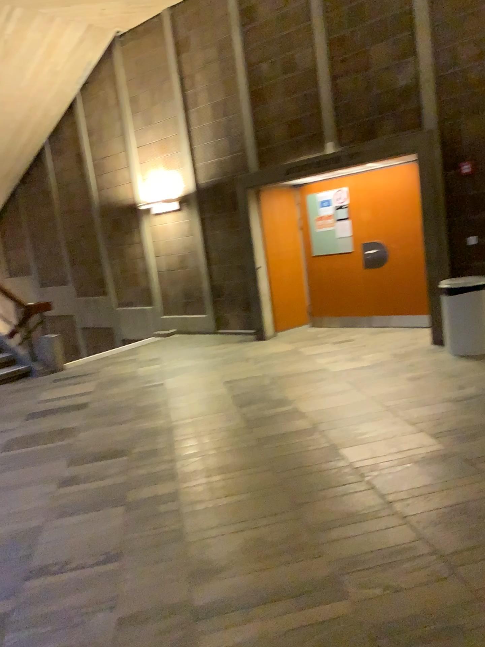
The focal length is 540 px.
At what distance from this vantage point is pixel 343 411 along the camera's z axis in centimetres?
420

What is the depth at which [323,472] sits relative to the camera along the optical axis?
126 inches

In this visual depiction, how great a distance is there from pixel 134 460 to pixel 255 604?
182 centimetres

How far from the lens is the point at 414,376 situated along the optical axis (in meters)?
4.88

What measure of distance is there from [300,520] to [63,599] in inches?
45.3

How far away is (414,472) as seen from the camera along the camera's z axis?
10.0 feet

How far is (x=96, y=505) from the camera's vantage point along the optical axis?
10.3ft

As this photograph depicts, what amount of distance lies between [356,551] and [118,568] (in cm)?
109

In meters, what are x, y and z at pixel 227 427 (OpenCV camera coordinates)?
(-0.11, 0.86, 4.17)

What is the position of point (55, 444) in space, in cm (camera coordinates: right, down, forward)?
(-147, 102, 425)

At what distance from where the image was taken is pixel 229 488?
10.4 feet

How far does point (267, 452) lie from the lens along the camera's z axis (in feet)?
11.8

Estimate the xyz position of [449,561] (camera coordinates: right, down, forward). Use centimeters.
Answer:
(87, 102, 225)

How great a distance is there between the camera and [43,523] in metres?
3.01

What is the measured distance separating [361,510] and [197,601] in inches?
38.2

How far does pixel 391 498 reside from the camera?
9.22ft
